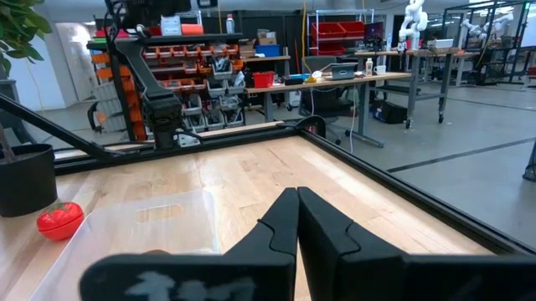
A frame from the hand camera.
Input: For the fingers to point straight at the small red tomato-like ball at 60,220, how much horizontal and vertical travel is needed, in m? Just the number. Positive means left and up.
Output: +0.303, -0.167
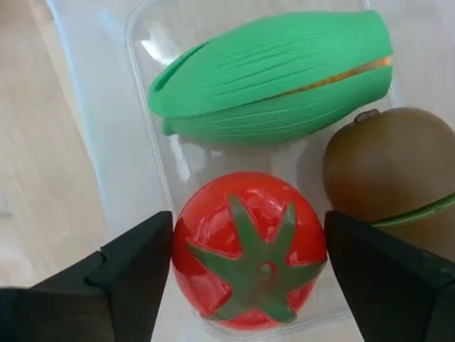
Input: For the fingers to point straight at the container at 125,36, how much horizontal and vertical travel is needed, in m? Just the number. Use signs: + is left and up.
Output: +0.059, +0.068
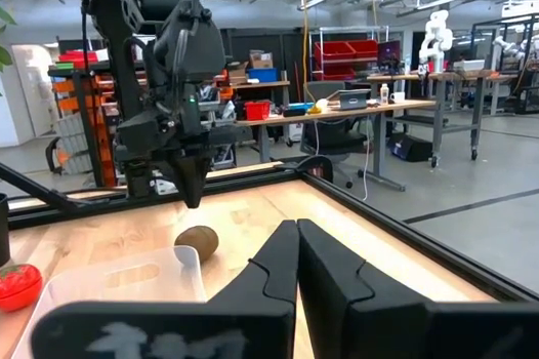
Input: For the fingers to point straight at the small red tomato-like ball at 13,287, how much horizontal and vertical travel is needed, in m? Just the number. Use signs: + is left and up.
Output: +0.302, -0.201
